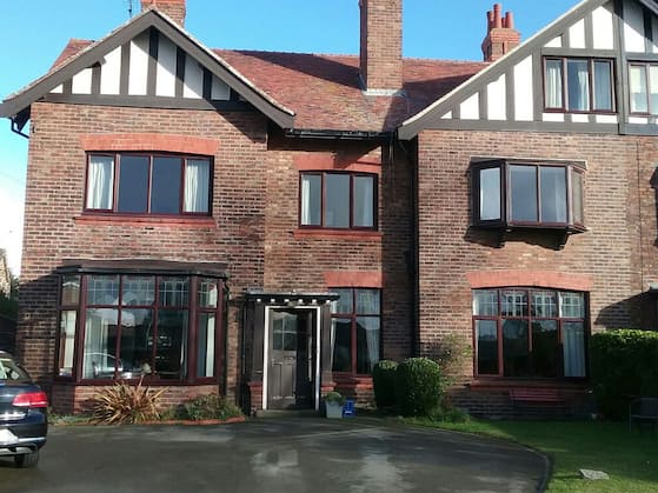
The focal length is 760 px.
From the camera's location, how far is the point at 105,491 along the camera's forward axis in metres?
8.26

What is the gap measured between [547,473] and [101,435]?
682cm

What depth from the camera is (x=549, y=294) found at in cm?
1664

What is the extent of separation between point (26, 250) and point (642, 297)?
42.9ft

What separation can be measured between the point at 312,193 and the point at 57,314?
20.0 ft

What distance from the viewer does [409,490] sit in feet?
28.4

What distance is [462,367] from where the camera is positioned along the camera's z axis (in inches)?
635

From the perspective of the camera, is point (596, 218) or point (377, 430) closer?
point (377, 430)

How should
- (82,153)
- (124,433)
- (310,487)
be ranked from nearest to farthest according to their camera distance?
1. (310,487)
2. (124,433)
3. (82,153)

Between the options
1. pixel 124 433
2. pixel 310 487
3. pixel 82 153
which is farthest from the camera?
pixel 82 153

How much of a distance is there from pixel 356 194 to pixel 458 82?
190 inches

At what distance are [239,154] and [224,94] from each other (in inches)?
53.2

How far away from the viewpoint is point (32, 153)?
15.4 metres

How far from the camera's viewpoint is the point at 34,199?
50.4 ft

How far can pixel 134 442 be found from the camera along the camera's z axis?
450 inches

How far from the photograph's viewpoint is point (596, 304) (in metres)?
16.6

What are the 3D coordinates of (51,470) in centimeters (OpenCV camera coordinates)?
(-344, 277, 932)

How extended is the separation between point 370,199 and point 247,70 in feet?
17.3

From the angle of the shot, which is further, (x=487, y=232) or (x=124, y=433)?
(x=487, y=232)

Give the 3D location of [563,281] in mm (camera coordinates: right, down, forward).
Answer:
(5004, 749, 16515)

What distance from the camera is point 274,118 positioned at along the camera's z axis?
1583 centimetres

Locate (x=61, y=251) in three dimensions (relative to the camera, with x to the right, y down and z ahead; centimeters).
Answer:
(-549, 10, 1534)
